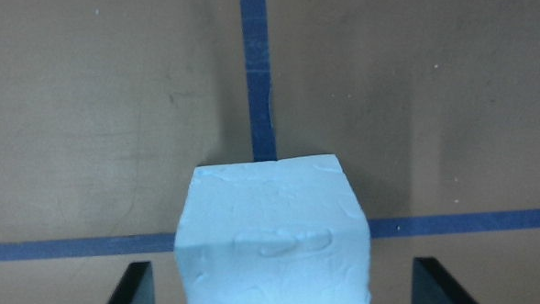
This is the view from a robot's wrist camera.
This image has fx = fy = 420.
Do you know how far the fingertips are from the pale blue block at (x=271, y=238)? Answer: Something like 4.1 cm.
